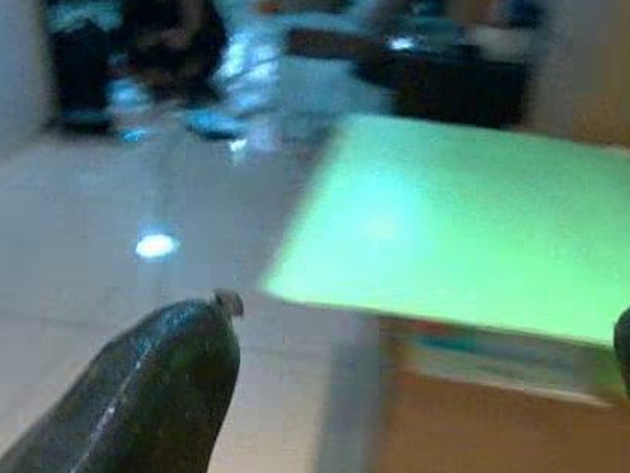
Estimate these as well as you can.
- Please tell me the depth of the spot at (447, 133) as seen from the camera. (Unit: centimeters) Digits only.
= 77.5
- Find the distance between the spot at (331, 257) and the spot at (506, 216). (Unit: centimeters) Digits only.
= 18.0
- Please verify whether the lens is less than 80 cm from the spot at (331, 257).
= yes
